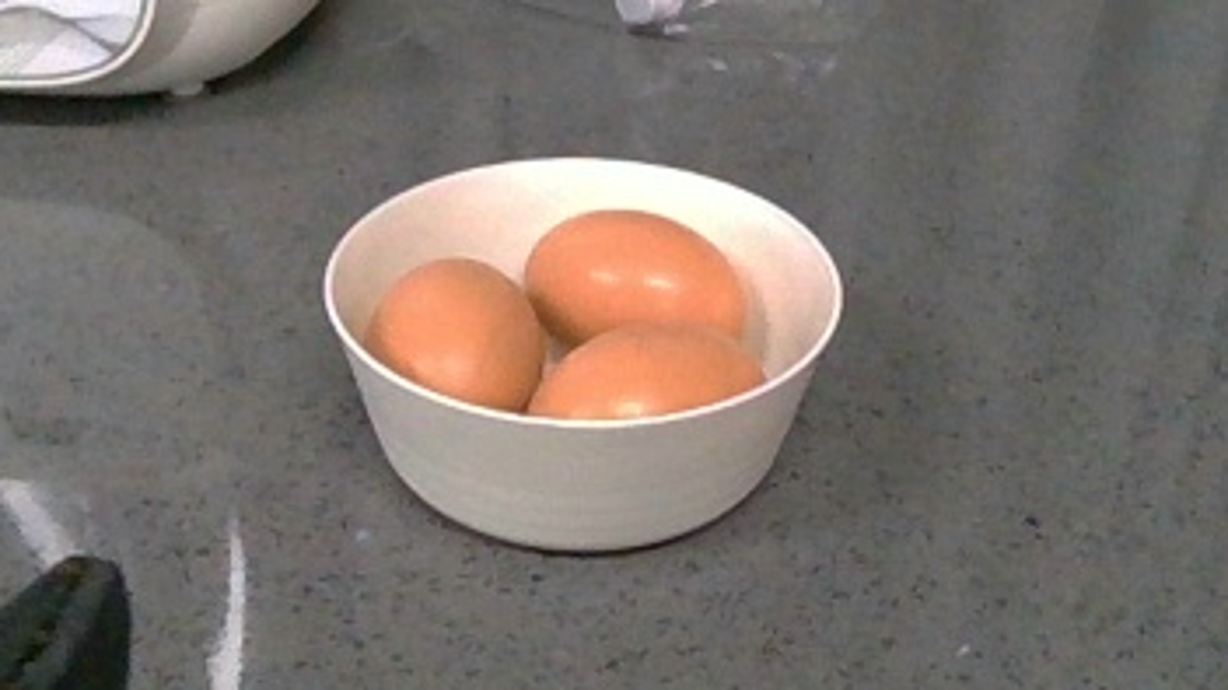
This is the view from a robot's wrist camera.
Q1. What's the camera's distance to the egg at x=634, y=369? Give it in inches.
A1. 11.6 inches

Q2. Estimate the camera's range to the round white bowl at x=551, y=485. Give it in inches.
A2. 11.3 inches

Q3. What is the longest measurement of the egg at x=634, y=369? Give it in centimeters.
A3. 4.7 centimeters

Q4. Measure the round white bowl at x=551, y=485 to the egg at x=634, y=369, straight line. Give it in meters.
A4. 0.030 meters

